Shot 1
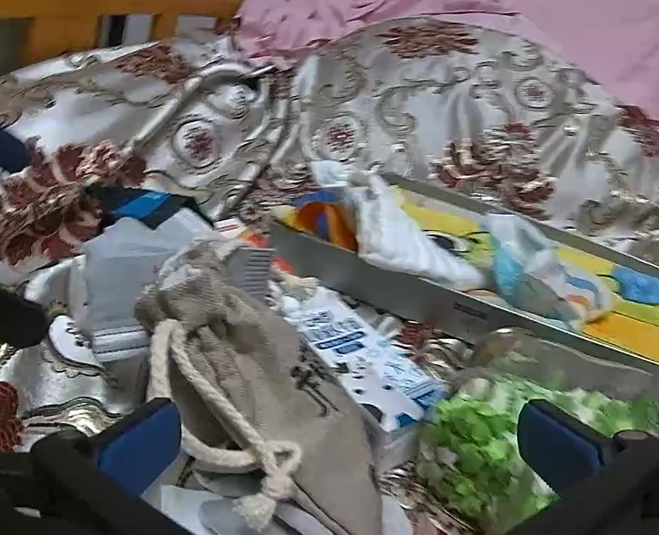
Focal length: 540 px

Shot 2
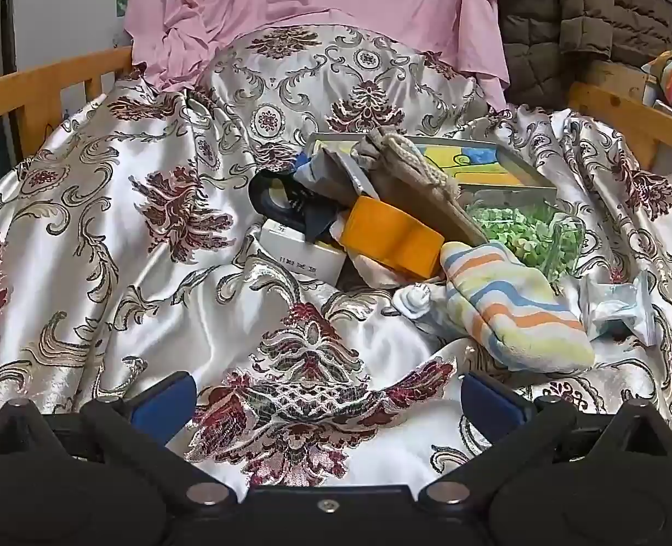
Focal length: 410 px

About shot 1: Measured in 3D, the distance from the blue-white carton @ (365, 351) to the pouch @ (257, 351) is 5.0 in.
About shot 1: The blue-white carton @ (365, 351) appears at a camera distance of 12.5 in.
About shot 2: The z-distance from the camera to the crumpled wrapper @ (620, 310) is 12.1 in.
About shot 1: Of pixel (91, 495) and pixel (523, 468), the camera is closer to pixel (91, 495).
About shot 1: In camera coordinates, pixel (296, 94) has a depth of 27.2 in.
